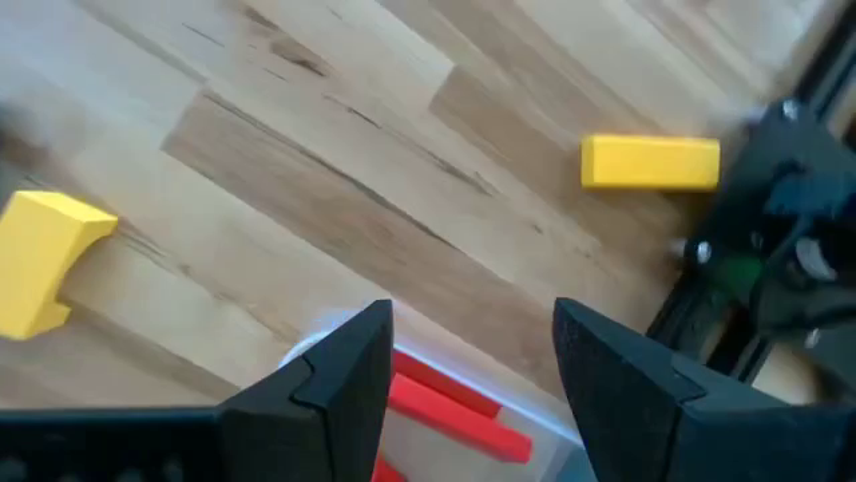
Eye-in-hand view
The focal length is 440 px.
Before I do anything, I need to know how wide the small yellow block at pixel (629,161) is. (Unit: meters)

roughly 0.032 meters

